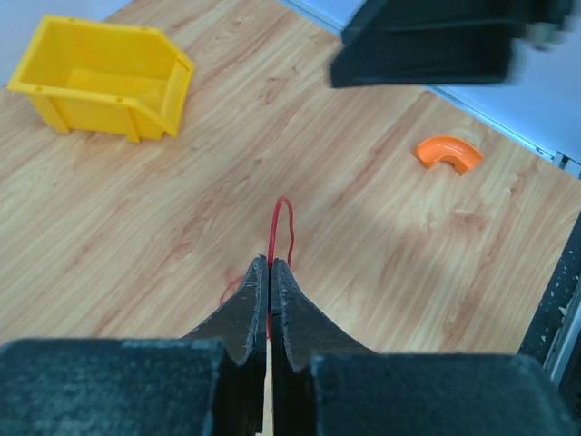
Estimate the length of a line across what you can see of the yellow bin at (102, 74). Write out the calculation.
Physical size ≈ 12.9 cm
Opposite edges: (94, 130), (107, 24)
Size in pixels = √((107 - 94)² + (130 - 24)²) = 107 px
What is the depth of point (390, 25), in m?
0.170
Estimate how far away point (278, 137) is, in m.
0.519
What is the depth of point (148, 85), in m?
0.535
